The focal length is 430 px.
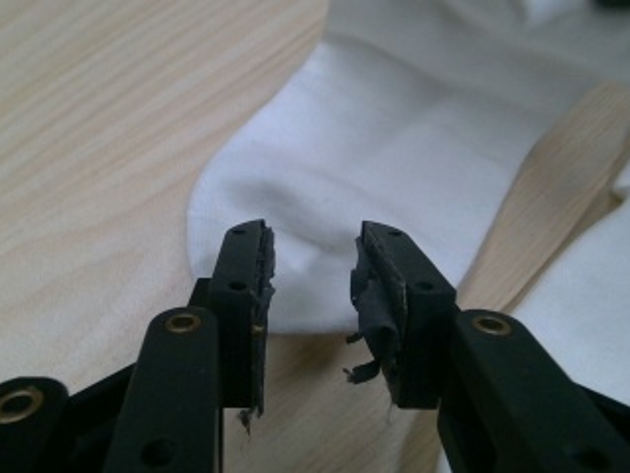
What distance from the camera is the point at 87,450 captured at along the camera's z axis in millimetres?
54

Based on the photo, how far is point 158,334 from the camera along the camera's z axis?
6.1 centimetres

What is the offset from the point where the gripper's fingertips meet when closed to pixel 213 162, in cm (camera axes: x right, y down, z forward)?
(-3.3, -3.1, 2.4)

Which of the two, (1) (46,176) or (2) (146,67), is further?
(2) (146,67)

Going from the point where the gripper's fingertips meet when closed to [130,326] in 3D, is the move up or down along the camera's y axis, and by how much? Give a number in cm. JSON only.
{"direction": "down", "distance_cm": 1.9}

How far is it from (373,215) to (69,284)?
0.091m

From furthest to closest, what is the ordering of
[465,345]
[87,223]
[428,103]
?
1. [428,103]
2. [87,223]
3. [465,345]

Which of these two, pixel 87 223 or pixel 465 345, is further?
pixel 87 223

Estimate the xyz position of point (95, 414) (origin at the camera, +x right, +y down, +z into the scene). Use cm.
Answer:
(-3.1, 2.5, 5.8)

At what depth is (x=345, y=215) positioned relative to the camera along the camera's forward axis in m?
0.115

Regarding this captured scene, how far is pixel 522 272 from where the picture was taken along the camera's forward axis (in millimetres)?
130

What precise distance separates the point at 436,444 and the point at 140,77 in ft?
0.499

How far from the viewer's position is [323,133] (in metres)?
0.146

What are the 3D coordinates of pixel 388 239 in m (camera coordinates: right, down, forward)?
(0.015, 0.001, 0.089)

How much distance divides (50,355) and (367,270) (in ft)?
0.294

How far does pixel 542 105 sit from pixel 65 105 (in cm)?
17.0

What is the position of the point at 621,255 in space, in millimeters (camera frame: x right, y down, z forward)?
(89, 5, 133)

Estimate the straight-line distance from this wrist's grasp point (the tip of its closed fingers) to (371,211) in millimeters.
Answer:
24

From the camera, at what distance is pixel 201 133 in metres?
0.144

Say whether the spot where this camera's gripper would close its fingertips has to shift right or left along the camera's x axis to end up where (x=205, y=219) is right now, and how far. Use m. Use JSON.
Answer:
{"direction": "left", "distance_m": 0.033}

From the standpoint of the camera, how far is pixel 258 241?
83 mm

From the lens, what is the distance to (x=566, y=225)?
0.449 ft

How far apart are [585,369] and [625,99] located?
101mm

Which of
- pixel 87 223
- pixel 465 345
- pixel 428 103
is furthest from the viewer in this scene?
pixel 428 103

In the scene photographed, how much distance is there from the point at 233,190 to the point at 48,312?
0.208 feet

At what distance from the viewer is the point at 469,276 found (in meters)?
0.128
